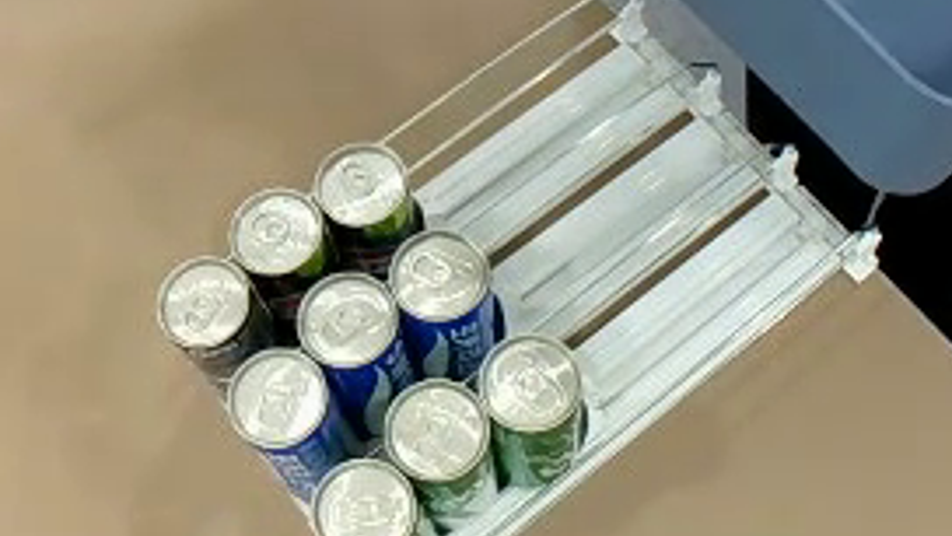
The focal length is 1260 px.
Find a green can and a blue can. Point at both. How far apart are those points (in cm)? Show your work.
Green can: at (533, 380), depth ≈ 62.1 cm
Blue can: at (439, 278), depth ≈ 63.9 cm
Offset across the image ≈ 7.0 cm
Depth offset = 63.9 - 62.1 = 1.8 cm
Distance = √(offset across the image² + depth offset²) = √(7.0² + 1.8²) = 7.2 cm
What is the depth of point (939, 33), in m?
0.618
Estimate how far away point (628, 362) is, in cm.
76.9
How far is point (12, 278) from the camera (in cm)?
77.7
